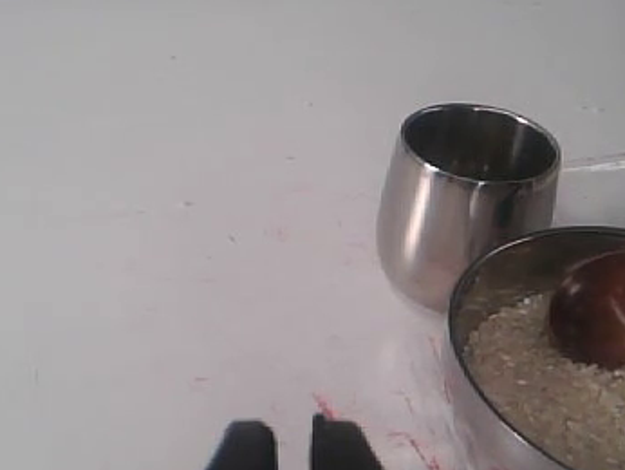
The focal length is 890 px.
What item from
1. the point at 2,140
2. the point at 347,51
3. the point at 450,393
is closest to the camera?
the point at 450,393

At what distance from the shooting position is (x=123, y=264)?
1.561 ft

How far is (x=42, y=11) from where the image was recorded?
727 mm

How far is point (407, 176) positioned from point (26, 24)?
408 mm

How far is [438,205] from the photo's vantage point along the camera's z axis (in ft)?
1.411

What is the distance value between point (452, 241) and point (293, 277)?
9.1 cm

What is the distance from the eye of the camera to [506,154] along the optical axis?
1.569 feet

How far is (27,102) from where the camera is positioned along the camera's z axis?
1.996 feet

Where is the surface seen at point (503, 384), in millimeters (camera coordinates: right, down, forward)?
(81, 63, 381)

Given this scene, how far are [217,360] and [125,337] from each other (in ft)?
0.158

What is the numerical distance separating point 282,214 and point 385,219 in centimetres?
8.4

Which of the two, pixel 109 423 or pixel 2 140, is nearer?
pixel 109 423

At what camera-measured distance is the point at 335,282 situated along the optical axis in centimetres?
47.6

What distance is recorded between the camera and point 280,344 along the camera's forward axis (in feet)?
1.429

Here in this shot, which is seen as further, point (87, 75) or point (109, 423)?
point (87, 75)

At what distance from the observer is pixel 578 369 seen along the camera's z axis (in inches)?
15.52

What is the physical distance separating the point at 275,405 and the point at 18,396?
0.116 m

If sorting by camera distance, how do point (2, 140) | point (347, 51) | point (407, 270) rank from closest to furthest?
point (407, 270) < point (2, 140) < point (347, 51)

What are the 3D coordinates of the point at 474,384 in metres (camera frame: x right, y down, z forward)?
(0.060, 0.056, 0.335)

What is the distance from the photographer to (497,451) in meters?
0.330

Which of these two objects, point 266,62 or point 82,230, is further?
point 266,62

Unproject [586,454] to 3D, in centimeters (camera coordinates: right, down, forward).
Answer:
(10.9, 8.8, 36.0)

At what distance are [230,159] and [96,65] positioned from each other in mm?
161
